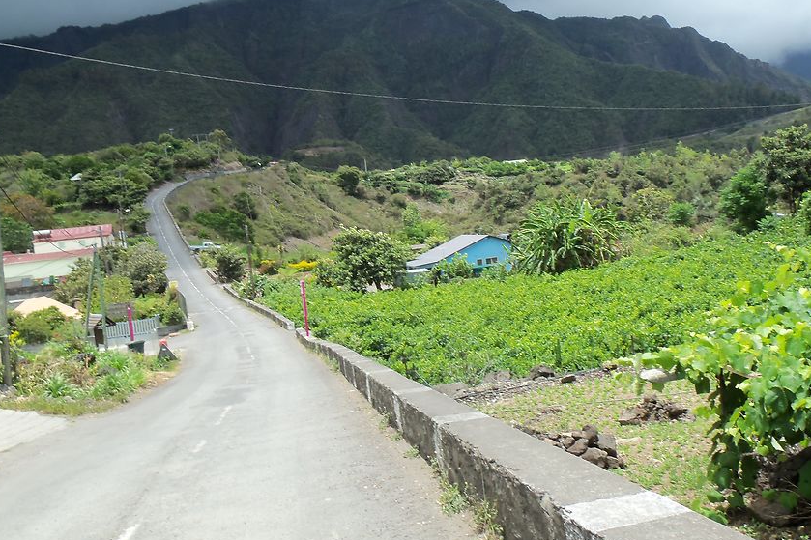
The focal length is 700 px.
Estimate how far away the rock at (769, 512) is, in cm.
391.2
